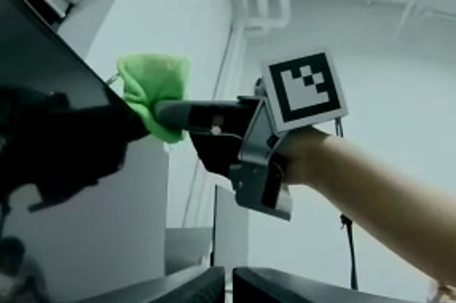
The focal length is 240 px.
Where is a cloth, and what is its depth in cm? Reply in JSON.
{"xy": [150, 82], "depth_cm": 25.9}
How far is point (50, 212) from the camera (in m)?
0.12
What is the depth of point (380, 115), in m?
1.79
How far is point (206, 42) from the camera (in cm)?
148.8
